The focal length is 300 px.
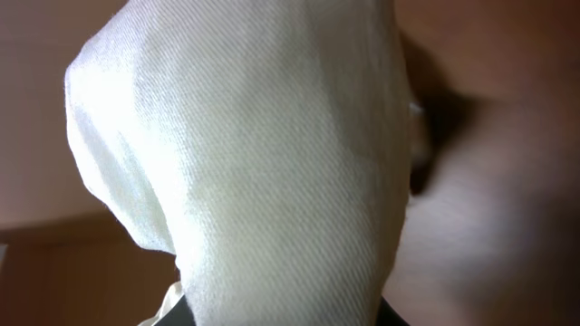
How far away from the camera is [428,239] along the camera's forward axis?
0.196 metres

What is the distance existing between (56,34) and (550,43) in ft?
2.329

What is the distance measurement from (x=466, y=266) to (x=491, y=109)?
9.0 cm

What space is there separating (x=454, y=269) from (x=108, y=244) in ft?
4.029

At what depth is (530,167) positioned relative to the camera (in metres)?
0.136

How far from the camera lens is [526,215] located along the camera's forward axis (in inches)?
5.46

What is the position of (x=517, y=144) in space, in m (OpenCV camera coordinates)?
(0.112, -0.009, 0.141)

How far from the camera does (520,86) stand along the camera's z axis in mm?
139

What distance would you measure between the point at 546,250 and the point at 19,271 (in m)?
1.379

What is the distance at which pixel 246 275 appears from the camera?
57 mm

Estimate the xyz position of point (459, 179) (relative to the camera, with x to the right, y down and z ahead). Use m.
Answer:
(0.101, 0.010, 0.172)

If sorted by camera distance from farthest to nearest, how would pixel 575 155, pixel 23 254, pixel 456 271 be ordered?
1. pixel 23 254
2. pixel 456 271
3. pixel 575 155

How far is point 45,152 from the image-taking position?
30.06 inches

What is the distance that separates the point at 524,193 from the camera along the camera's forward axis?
13.9 cm

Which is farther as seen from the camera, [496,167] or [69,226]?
[69,226]

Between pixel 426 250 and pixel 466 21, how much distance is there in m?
0.144

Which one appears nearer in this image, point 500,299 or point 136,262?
point 500,299

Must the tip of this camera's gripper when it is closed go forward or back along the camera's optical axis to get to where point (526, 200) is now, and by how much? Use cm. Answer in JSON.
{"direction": "forward", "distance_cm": 4.4}

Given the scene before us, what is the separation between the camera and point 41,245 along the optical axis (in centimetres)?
104.5

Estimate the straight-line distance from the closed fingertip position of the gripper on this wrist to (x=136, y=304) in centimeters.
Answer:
116.1

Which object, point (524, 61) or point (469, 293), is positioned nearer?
point (524, 61)

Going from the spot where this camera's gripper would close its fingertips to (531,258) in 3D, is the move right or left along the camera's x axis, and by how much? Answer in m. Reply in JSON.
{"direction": "right", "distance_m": 0.115}

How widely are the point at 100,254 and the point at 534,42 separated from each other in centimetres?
129.8

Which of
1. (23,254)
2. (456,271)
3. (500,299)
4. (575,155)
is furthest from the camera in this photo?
(23,254)

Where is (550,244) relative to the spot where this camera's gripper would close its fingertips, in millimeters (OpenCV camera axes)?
(118, 2, 35)

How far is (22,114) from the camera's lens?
2.171ft

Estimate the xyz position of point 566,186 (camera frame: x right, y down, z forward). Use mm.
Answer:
(118, 10, 123)
